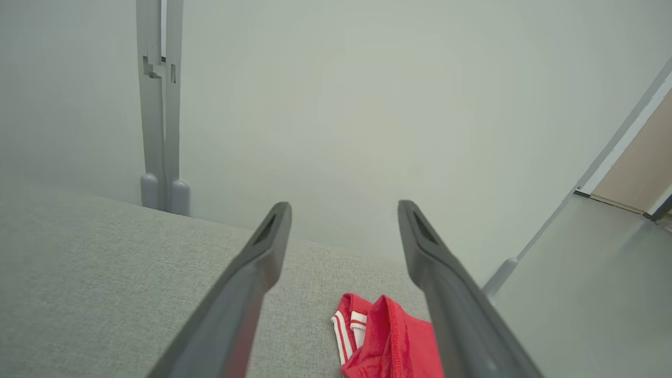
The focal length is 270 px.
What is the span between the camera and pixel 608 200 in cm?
286.1

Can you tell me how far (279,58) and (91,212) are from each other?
392 mm

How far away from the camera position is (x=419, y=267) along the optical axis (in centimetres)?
8.5

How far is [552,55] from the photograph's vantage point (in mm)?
519

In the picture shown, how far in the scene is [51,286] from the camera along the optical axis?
0.737 ft

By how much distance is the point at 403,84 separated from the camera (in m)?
0.541

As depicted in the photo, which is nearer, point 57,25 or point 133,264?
point 133,264

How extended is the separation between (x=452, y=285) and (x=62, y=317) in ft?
0.994

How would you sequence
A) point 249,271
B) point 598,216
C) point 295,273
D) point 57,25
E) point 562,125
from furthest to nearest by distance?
1. point 598,216
2. point 562,125
3. point 57,25
4. point 295,273
5. point 249,271

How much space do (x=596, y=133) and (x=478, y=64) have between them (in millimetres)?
350

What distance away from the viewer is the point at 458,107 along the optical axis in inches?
22.29

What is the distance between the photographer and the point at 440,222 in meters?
0.713

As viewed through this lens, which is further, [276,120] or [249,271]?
[276,120]

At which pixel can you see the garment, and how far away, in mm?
(389, 340), 257 mm

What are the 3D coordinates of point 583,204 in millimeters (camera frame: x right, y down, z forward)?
(2570, 158, 2711)

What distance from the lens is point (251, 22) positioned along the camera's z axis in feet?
1.578

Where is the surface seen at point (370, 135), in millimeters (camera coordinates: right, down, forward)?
(75, -118, 592)

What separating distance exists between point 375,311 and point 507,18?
0.567 meters
